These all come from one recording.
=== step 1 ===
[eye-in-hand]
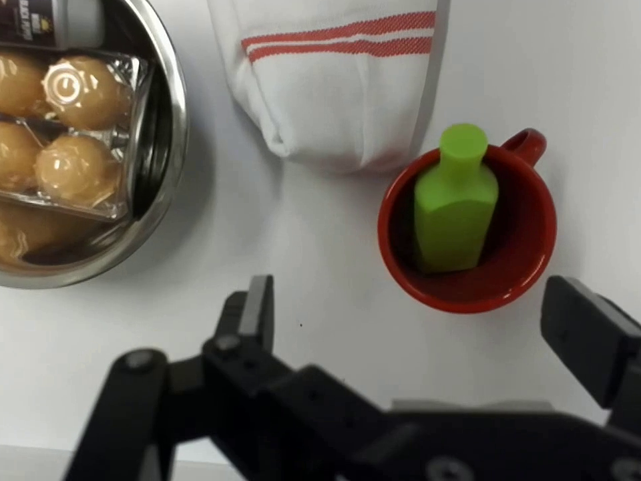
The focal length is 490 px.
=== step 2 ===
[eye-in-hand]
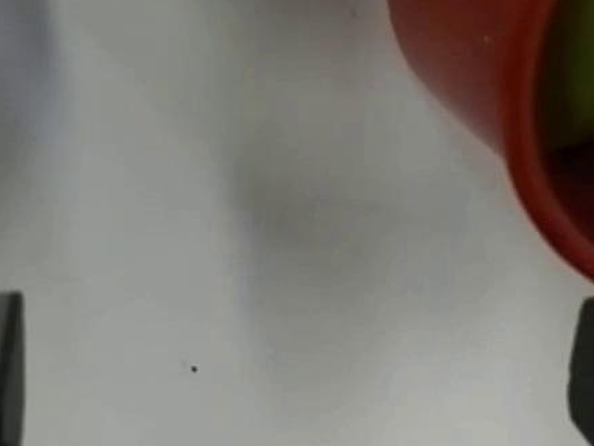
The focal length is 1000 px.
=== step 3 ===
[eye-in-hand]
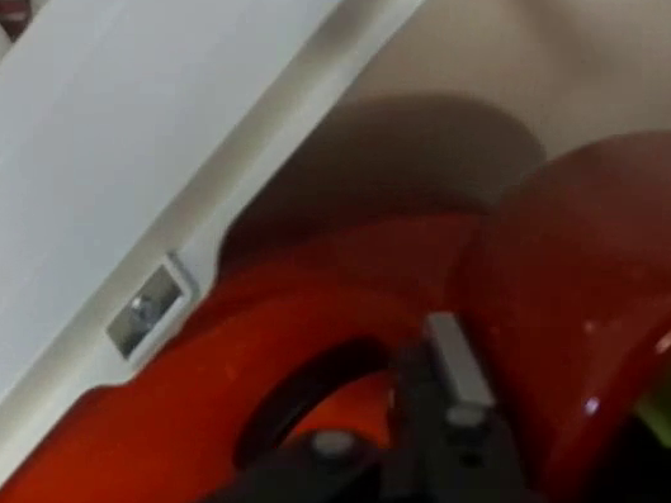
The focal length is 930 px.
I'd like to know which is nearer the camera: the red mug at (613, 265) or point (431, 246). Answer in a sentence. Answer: Of the red mug at (613, 265) and point (431, 246), the one in front from the camera's view is the red mug at (613, 265).
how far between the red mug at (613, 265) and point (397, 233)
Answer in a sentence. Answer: The actual distance between the red mug at (613, 265) and point (397, 233) is close to 153 mm.
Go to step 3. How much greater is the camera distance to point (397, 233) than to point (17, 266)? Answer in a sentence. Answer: The difference in camera distance, point (397, 233) minus point (17, 266), is 97 mm.
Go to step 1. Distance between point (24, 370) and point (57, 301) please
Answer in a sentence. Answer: Point (24, 370) and point (57, 301) are 65 mm apart.
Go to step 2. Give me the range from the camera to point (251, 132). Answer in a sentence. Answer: As far as I can tell, point (251, 132) is 240 mm from the camera.
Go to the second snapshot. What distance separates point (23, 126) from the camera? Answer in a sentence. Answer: Looking through the camera, point (23, 126) is about 227 mm away.
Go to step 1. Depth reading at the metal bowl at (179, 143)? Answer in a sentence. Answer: Looking through the camera, the metal bowl at (179, 143) is about 282 mm away.
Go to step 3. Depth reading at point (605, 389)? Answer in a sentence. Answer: In camera coordinates, point (605, 389) has a depth of 115 mm.
